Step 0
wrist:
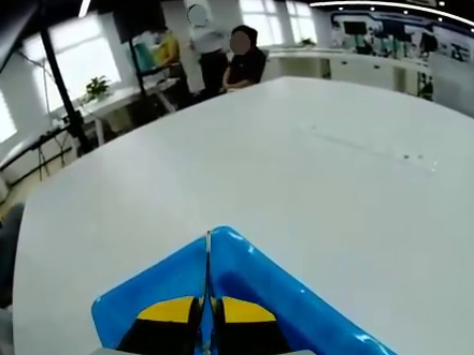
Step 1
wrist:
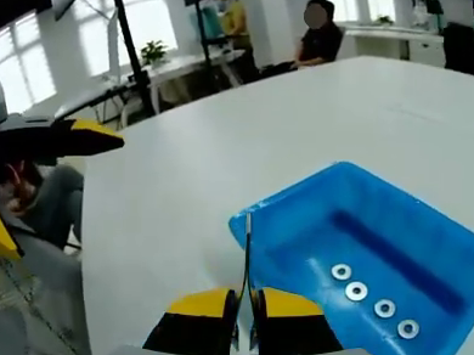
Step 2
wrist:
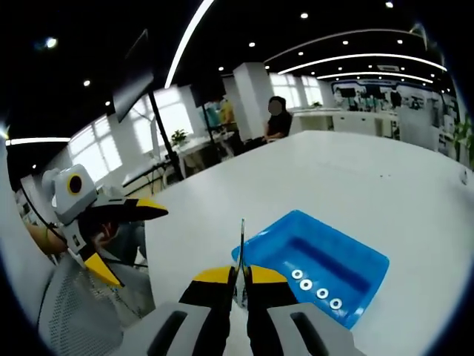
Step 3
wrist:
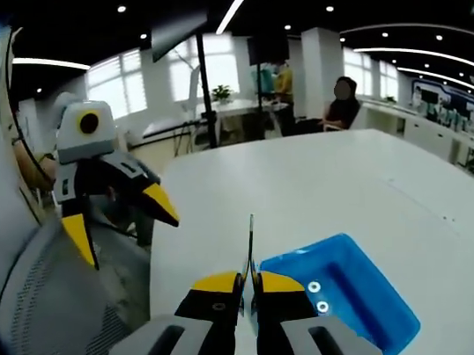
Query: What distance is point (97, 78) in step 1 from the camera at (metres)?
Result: 3.40
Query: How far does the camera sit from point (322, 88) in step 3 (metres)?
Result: 3.31
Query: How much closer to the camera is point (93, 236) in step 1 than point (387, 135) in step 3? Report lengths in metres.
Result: 0.51
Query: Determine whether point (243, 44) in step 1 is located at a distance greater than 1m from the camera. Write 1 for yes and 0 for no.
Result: 1
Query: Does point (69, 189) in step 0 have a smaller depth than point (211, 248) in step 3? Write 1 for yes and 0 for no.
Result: 0
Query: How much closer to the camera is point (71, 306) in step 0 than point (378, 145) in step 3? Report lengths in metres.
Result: 0.48
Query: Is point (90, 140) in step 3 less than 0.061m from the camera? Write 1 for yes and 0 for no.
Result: 0
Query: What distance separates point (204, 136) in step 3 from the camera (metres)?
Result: 2.25
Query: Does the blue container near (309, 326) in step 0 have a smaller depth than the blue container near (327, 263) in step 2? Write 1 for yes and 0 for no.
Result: 1
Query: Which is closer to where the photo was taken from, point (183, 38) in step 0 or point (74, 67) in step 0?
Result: point (74, 67) in step 0
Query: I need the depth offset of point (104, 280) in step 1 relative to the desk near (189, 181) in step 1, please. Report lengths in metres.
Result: -0.13
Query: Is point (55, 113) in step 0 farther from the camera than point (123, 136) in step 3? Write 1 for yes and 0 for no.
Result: 0
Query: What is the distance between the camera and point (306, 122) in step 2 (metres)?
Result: 2.84
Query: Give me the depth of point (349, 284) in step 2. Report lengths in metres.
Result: 0.14
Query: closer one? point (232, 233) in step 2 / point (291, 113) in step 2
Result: point (232, 233) in step 2
